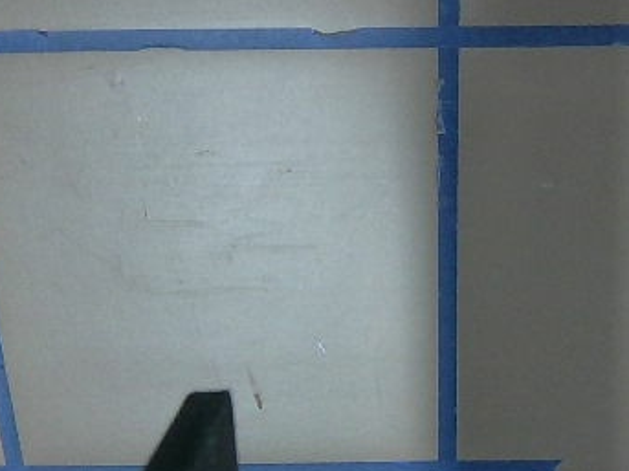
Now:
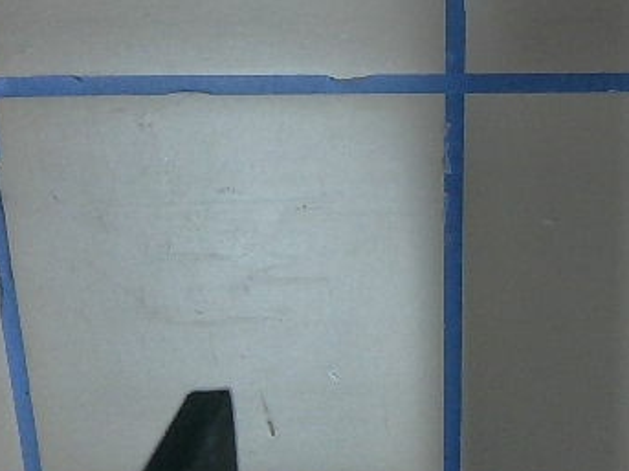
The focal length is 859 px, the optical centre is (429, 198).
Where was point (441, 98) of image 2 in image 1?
[433, 52]
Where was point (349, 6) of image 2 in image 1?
out of view
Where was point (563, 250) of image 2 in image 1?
[564, 214]
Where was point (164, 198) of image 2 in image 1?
[139, 162]
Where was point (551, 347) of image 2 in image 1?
[550, 316]
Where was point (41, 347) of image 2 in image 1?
[14, 318]
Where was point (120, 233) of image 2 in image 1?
[93, 199]
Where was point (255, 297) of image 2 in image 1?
[238, 266]
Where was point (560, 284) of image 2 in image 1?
[560, 251]
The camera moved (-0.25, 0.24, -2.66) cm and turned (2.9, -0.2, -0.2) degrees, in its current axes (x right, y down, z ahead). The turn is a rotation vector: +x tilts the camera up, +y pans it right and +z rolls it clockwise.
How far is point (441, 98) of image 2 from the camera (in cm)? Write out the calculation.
In image 1: (433, 52)
Lens distortion: small
Without the rotation = (433, 52) rotated by (-2.9, 0.2, 0.2) degrees = (436, 96)
Parallax in x = 436 - 441 = -5 px, too small to triangulate
Depth by eye: about 43.4 cm
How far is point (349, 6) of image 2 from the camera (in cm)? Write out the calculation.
In image 1: out of view, so can't triangulate
Depth by eye: about 42.1 cm
